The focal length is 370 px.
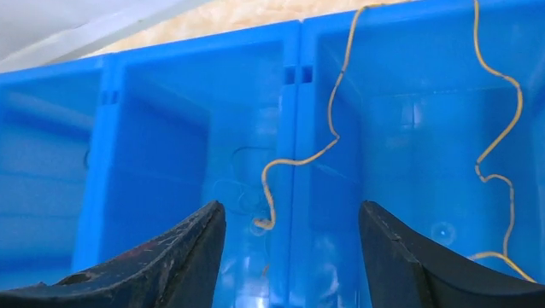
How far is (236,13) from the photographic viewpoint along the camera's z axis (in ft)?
1.30

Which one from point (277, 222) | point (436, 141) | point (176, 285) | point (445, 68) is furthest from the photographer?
point (436, 141)

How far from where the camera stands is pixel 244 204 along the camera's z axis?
1.119 ft

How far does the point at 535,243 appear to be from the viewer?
0.772ft

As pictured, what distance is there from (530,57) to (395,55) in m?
0.08

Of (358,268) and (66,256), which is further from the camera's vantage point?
(66,256)

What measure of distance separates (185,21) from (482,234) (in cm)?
36.7

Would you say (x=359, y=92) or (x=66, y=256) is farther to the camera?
(x=66, y=256)

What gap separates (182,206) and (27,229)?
0.514ft

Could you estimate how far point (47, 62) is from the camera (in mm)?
527

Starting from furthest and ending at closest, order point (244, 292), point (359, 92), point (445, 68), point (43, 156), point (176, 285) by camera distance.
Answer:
1. point (43, 156)
2. point (244, 292)
3. point (359, 92)
4. point (445, 68)
5. point (176, 285)

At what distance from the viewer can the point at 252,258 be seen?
0.33 meters

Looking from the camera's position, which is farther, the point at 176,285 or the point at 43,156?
the point at 43,156

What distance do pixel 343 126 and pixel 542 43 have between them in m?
0.13

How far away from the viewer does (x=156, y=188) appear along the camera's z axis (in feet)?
1.02

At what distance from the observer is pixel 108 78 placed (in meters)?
0.29

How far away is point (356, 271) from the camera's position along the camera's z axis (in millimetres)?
275

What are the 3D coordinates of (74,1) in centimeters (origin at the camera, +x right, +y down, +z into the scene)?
(-23.4, -18.2, 45.9)

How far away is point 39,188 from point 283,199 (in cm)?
29.3

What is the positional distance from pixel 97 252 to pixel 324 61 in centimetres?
19.7

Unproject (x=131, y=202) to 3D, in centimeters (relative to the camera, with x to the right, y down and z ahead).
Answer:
(-10.5, 3.7, 28.8)

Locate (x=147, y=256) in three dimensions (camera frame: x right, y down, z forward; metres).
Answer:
(-0.029, 0.024, 0.090)

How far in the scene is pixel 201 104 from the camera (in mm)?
361
